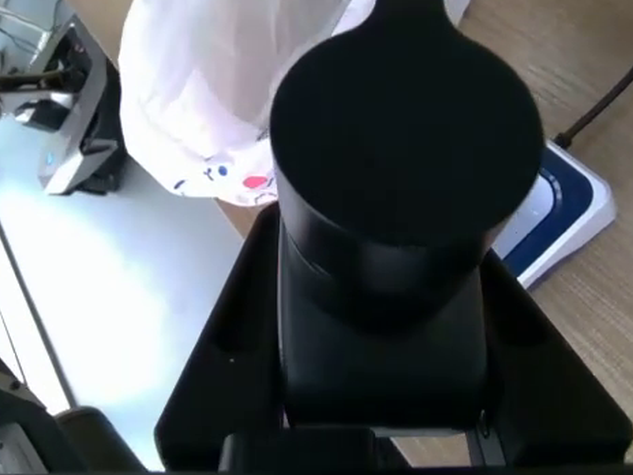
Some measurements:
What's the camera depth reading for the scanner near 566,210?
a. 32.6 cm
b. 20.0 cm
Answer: b
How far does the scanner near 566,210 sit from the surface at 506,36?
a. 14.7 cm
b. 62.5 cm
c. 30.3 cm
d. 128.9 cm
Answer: a
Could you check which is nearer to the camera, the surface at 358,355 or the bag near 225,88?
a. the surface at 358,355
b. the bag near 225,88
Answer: a
